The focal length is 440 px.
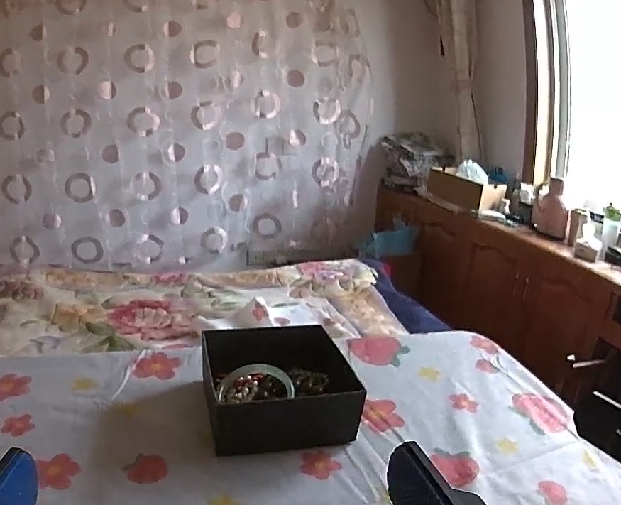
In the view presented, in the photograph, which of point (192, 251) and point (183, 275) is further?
point (192, 251)

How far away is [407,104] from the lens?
2.391 metres

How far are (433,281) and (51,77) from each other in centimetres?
202.0

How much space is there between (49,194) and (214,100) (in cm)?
91.5

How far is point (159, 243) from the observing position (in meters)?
2.078

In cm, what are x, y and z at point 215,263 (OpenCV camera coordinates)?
(-48.8, 5.2, 221.7)

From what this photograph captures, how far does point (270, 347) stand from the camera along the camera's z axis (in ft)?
1.431

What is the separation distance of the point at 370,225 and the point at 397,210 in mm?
236

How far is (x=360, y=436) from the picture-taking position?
0.367m

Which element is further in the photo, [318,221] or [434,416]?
[318,221]

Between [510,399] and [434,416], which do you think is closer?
[434,416]

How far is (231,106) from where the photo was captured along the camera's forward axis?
6.671 ft

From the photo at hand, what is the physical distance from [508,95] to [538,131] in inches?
10.08

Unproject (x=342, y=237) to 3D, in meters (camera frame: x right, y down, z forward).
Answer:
(0.177, -0.084, 2.416)

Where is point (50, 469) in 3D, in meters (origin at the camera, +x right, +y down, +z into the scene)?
(-0.201, 0.169, 0.267)

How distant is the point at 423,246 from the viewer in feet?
6.862

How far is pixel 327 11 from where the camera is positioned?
207.6 cm

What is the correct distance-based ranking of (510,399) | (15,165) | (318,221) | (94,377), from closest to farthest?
(94,377) < (510,399) < (15,165) < (318,221)

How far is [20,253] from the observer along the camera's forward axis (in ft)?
5.920

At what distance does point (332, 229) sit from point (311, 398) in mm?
2071

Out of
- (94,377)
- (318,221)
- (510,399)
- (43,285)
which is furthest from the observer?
(318,221)

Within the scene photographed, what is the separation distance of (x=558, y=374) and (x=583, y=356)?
0.130m

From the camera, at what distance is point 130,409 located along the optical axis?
1.188 ft
